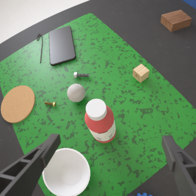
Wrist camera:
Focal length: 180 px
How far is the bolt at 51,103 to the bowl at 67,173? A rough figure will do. 16 cm
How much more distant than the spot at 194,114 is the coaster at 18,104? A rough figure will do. 7 cm
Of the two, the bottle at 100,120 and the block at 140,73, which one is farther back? the block
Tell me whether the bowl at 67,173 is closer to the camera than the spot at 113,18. yep
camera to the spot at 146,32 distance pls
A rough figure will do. 48 cm
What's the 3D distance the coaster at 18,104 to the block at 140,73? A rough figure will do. 30 cm
